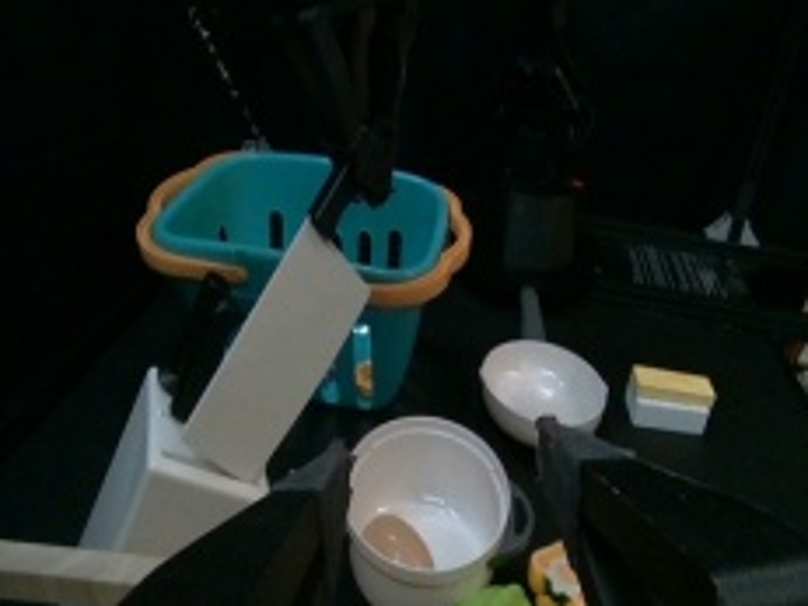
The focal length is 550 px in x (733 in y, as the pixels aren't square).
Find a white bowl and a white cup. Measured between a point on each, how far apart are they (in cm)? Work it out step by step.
White bowl: at (536, 383), depth: about 57.9 cm
White cup: at (424, 513), depth: about 44.9 cm
Offset across the image: about 13.9 cm
Depth offset = 57.9 - 44.9 = 13.0 cm
Distance = sqrt(offset across the image^2 + depth offset^2) = sqrt(13.9^2 + 13.0^2) = 19.0 cm
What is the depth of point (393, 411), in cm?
55.0
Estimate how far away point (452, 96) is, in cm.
91.4
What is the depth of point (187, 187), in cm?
53.6
